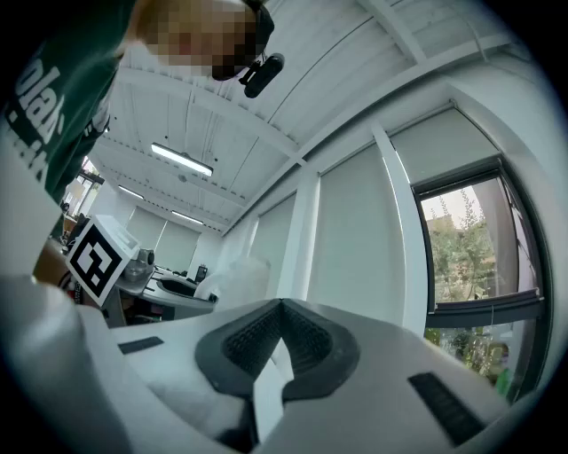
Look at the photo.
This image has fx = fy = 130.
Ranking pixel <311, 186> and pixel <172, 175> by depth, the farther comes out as pixel <172, 175>.
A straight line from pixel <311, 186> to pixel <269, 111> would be 1.00 metres long.
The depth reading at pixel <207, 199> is 3.16 metres.
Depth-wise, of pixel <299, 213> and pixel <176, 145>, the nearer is pixel <299, 213>.
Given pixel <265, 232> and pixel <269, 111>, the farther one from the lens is pixel <265, 232>.
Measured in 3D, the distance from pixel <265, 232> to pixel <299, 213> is 1.07 metres.
